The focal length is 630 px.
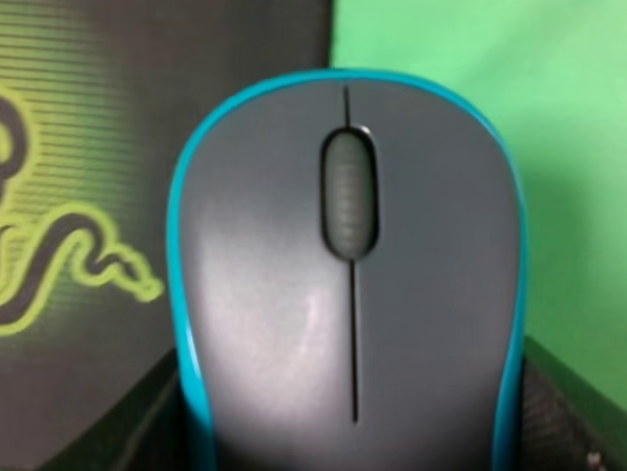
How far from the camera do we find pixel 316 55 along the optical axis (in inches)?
8.26

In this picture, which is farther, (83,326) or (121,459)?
(83,326)

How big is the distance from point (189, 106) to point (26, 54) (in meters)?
0.058

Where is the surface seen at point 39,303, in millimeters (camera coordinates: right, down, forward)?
(-100, 25, 236)

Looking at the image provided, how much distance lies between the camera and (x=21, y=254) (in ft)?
0.765

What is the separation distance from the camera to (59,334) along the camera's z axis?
0.779ft

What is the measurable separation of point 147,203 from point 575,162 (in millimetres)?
145

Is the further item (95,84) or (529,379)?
(95,84)

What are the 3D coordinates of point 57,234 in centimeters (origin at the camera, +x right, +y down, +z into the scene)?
(-9.1, 0.0, 23.0)

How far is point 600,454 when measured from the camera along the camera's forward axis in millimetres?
90

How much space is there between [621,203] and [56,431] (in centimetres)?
21.9

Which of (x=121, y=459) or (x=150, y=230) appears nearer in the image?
(x=121, y=459)

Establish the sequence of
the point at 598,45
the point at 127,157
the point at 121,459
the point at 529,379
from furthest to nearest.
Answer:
the point at 127,157, the point at 598,45, the point at 529,379, the point at 121,459

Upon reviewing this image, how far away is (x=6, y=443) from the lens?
0.815ft

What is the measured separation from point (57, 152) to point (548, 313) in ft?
0.586

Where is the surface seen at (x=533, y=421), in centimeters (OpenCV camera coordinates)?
(3.9, 3.3, 11.4)

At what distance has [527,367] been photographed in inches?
4.49

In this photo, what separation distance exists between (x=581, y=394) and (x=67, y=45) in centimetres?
19.3

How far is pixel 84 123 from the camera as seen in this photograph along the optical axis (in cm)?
22.2

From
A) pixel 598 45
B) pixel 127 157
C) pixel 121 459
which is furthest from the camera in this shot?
pixel 127 157

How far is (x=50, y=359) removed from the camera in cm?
24.0

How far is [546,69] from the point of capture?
0.204 metres

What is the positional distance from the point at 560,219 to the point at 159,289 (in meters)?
0.141
